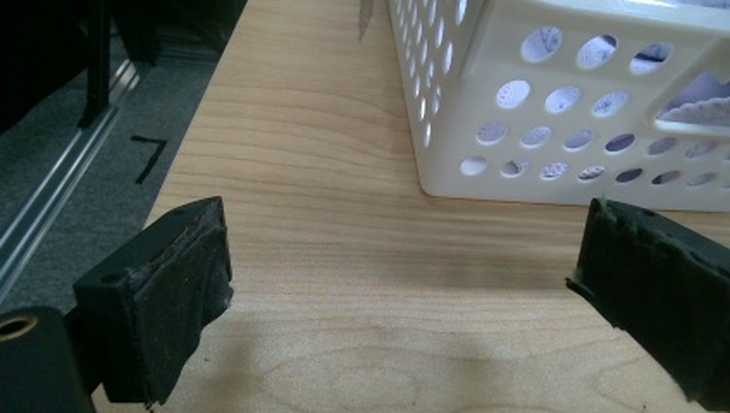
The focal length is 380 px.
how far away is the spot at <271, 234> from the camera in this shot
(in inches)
I'd say 5.1 in.
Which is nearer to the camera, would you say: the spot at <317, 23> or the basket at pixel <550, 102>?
The basket at pixel <550, 102> is the nearer one.
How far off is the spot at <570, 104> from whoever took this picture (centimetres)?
11.0 cm, roughly.
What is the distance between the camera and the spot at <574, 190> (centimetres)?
14.4 cm, roughly.
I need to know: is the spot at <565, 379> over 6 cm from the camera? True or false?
true
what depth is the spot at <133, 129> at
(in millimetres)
Estimated at 1012 mm.
